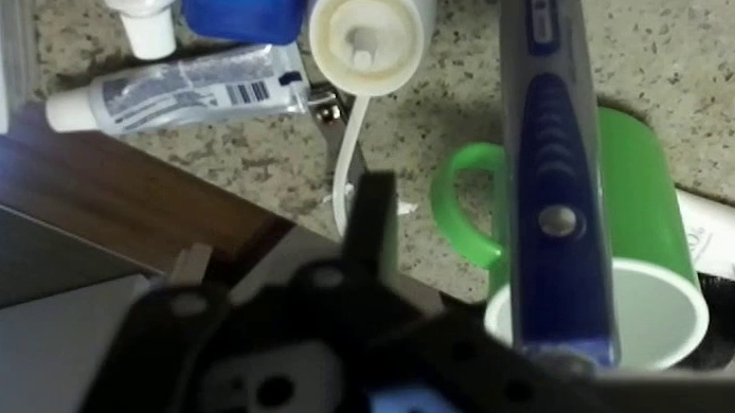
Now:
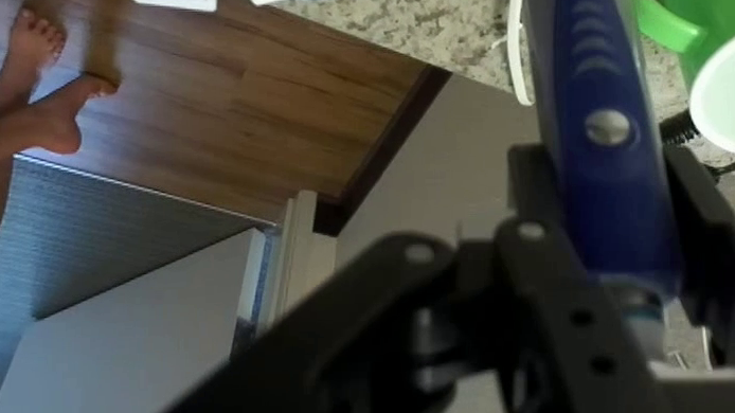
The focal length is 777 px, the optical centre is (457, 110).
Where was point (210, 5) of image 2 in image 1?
[0, 127]
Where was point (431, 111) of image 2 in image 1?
hidden
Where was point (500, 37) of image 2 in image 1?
[331, 193]
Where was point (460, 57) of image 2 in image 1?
[289, 205]
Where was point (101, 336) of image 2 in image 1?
out of view
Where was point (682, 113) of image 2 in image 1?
hidden
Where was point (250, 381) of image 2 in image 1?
on the gripper
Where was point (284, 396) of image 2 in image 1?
on the gripper
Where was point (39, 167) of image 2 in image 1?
out of view
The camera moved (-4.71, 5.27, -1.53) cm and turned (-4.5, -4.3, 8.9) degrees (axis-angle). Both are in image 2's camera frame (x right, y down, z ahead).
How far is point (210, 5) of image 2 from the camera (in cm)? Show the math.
In image 1: (0, 127)
Lens distortion: small
Without the rotation = (0, 127) rotated by (4.5, 4.3, -8.9) degrees = (79, 130)
Shift in x = 79 − 210 = -131 px
Pixels from centre = 79 − 457 = -378 px
Depth = (focal length × move right − pixels from centre × move ahead) / shift = (777 × (-4.71) − (-378) × (-1.53)) / (-131) = (-3659.67 − 578.34) / (-131) = -4238.01 / (-131) = 32.4 cm
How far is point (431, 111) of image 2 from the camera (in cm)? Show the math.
In image 1: hidden, so can't triangulate
Estimated depth ≈ 166.7 cm
